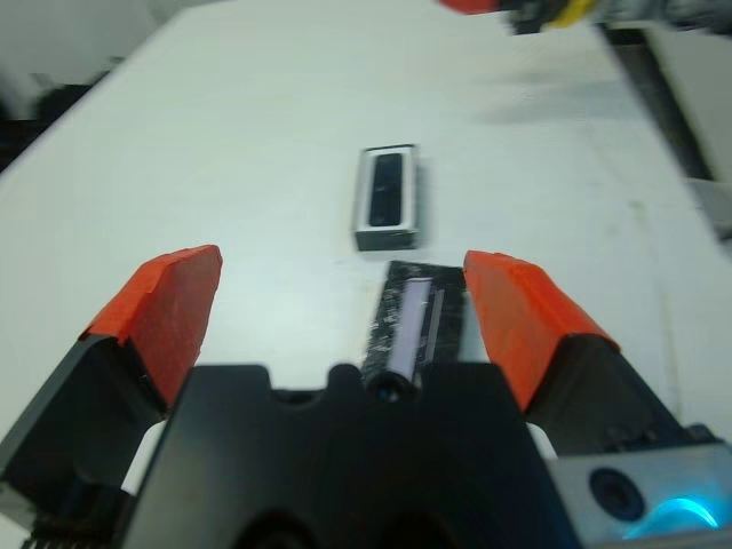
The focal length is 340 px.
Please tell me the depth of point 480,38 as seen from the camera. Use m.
about 0.449 m
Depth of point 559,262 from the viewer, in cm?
about 23.8 cm
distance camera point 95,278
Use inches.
about 11.1 in
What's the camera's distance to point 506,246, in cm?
about 25.4 cm
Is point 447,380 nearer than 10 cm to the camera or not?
yes
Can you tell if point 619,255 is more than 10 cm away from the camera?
yes
